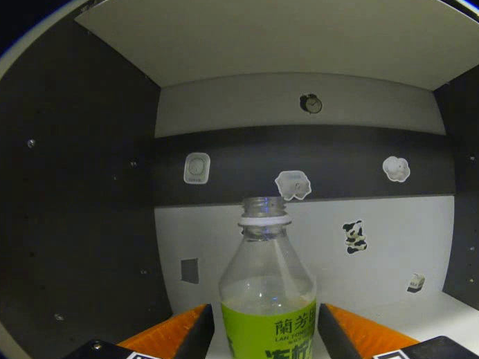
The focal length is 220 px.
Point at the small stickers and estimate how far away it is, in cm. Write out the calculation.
Pixel: (293, 184)
Endpoints: (277, 186), (310, 184)
Size in pixels = √((310 − 277)² + (186 − 184)²) = 33 px
Actual size ≈ 4.2 cm
Depth = focal length × actual size / size in pixels = 220 × 4.2 / 33 = 28.0 cm
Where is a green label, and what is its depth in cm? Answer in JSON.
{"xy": [270, 355], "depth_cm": 10.5}
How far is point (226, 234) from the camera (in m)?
0.276
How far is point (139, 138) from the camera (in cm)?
24.1
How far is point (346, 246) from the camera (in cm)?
27.8
